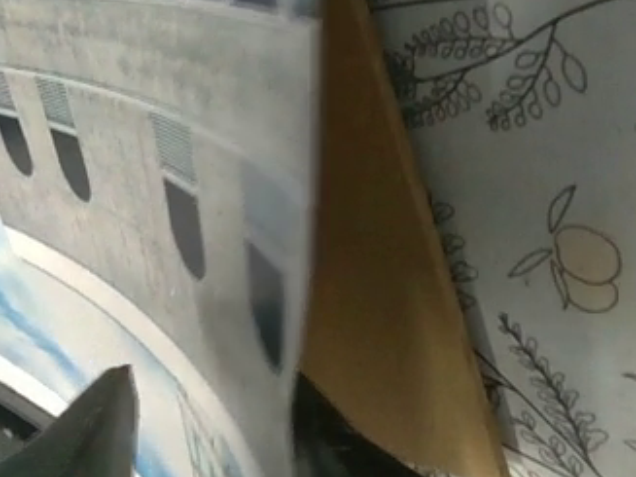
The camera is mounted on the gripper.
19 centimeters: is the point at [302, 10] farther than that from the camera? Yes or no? No.
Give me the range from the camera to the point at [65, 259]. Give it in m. Roughly 0.236 meters.
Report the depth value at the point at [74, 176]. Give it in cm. Roughly 20.5 centimeters.
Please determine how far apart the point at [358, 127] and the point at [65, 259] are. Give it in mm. Roughly 133 millimeters.
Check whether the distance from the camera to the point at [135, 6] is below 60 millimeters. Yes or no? No.
